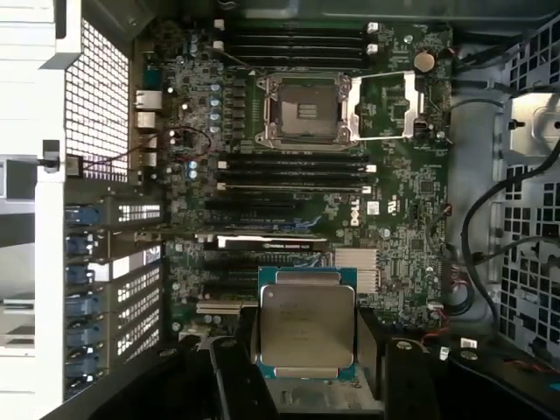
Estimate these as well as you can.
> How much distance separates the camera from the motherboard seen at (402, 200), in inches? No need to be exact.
~14 inches
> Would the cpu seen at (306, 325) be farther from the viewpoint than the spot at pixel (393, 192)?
No
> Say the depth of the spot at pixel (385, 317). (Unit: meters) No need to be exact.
~0.35 meters
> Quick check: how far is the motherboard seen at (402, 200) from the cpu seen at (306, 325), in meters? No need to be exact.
~0.23 meters
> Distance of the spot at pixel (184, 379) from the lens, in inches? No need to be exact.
~4 inches
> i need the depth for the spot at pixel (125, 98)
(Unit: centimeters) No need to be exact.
~30 centimeters
